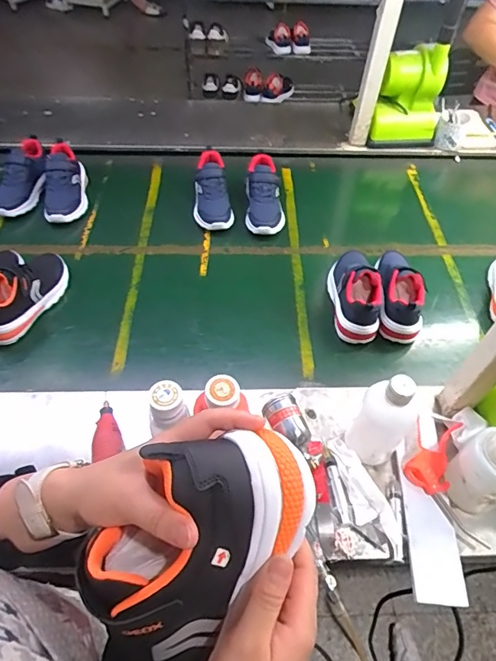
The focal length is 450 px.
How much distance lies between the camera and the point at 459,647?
1.164 m

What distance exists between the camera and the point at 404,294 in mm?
878

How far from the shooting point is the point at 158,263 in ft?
3.160

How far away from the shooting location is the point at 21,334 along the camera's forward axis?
0.826 meters

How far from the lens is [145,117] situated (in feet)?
4.163

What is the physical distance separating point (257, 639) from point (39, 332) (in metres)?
0.729

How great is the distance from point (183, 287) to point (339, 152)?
656mm

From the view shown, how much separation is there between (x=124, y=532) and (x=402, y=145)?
4.244 ft

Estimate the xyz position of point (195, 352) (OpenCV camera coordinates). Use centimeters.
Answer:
(-9.9, 4.2, 83.2)

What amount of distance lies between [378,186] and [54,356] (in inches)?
42.57

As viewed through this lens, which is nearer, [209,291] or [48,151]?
[209,291]

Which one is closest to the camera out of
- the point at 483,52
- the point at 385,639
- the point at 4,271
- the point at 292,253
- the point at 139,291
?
the point at 4,271

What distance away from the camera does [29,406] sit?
2.437 feet

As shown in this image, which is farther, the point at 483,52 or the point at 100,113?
the point at 483,52

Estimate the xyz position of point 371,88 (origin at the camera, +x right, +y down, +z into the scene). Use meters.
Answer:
(0.323, -0.632, 1.165)

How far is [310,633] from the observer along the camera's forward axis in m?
0.270

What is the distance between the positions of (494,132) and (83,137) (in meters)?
1.190

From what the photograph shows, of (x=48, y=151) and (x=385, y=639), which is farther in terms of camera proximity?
(x=385, y=639)

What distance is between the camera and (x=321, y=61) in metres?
2.104

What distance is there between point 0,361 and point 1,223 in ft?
1.184

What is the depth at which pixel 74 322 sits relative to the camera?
33.80 inches

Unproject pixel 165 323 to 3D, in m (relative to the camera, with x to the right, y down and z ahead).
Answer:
(-0.160, -0.013, 0.872)

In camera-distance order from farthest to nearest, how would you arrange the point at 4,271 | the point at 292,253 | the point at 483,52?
1. the point at 483,52
2. the point at 292,253
3. the point at 4,271
